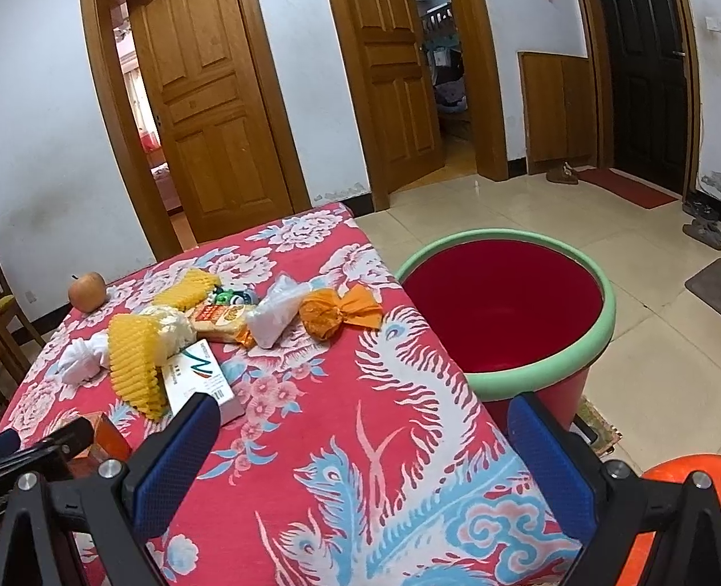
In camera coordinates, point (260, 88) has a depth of 168 cm.
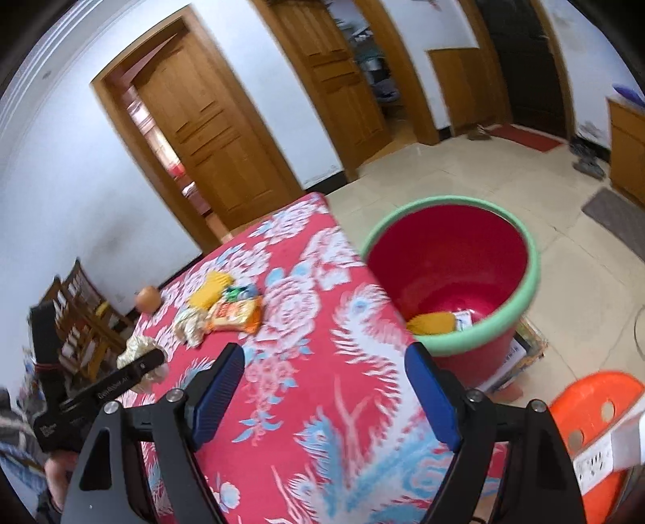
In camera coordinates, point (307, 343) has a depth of 24 cm.
